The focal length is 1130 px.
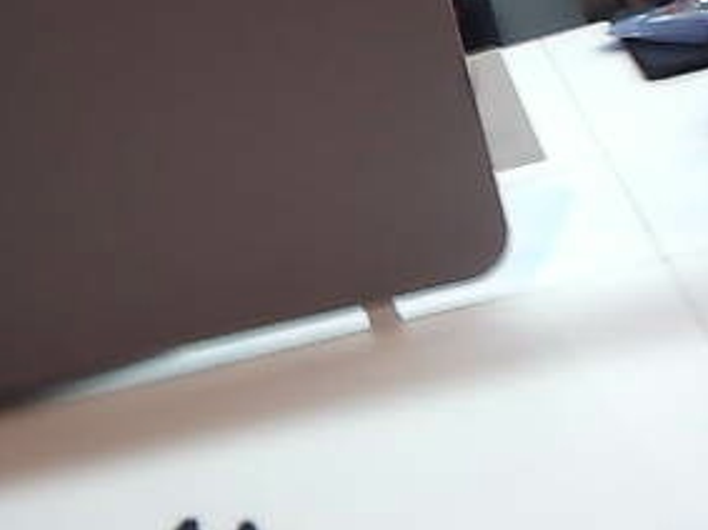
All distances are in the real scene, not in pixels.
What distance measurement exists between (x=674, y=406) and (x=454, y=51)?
25.2cm

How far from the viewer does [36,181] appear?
2.513ft

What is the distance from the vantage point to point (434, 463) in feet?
2.147

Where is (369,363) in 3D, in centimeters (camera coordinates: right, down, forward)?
(1.0, 6.6, 77.9)

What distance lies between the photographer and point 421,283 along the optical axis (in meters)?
0.794

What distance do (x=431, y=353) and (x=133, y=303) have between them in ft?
0.696

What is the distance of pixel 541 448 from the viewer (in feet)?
2.094

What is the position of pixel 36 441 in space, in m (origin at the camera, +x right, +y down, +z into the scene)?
(-0.222, 0.122, 0.811)

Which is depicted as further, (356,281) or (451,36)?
(356,281)

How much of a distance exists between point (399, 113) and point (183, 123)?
14.2 cm

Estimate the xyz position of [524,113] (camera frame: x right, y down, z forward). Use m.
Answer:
(0.178, -0.158, 1.183)

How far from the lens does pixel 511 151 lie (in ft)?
3.563

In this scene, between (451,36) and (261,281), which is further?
(261,281)

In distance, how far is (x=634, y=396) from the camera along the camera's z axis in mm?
660

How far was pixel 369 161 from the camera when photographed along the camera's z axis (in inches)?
29.66

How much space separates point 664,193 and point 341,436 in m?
0.356

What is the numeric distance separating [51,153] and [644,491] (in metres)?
0.428

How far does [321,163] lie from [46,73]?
0.623 ft

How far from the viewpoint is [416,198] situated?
76.5cm

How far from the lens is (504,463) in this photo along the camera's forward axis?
0.636 meters
